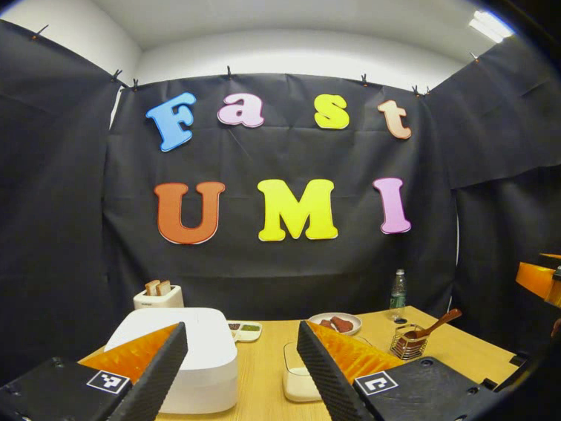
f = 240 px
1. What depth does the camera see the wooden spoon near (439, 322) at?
38.4 cm
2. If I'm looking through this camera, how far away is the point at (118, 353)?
7.7 cm
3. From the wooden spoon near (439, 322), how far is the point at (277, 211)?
75.2 cm
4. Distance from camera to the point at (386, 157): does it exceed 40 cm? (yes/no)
yes
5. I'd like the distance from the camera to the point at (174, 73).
106.0 cm
